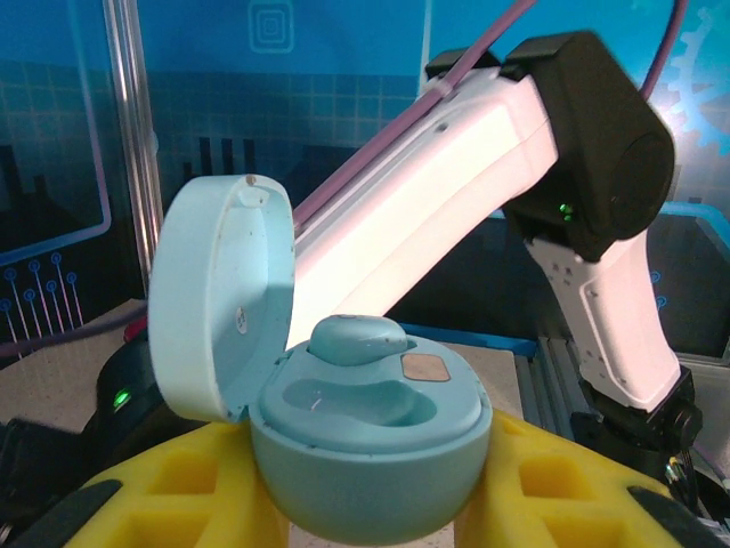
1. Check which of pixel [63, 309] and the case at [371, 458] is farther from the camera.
pixel [63, 309]
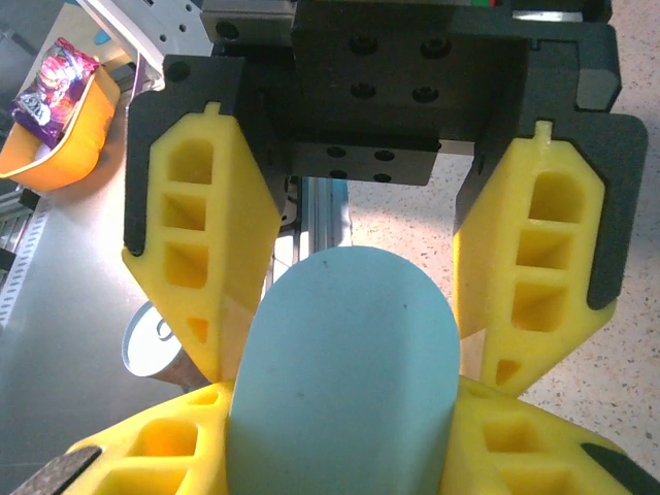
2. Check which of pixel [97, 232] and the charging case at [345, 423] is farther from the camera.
pixel [97, 232]
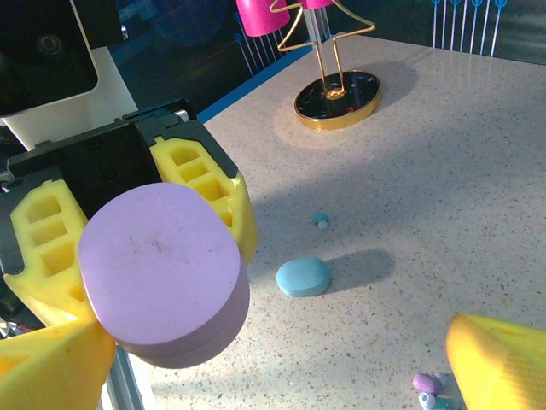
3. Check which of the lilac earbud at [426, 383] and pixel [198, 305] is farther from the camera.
the lilac earbud at [426, 383]
